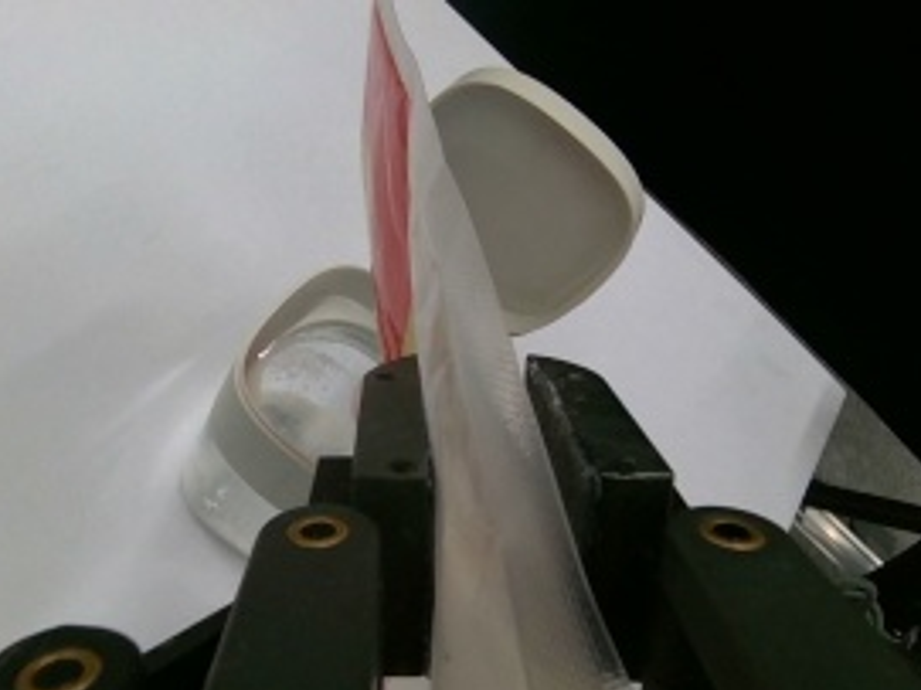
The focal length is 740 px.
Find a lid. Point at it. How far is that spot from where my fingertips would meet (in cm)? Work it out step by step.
Where the fingertips would meet: pixel (470, 421), depth ≈ 11.2 cm
Lid: pixel (542, 171), depth ≈ 20.7 cm
Ahead = object depth - fingertip depth = 20.7 - 11.2 = 9.5 cm
Right of the fingertips ≈ 2.9 cm
Down from the fingertips ≈ -6.9 cm
Distance = √(ahead² + right² + down²) = √(9.5² + 2.9² + (-6.9)²) = 12.1 cm
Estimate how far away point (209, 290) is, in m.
0.337
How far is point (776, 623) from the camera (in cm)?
6.2
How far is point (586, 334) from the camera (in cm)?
41.6
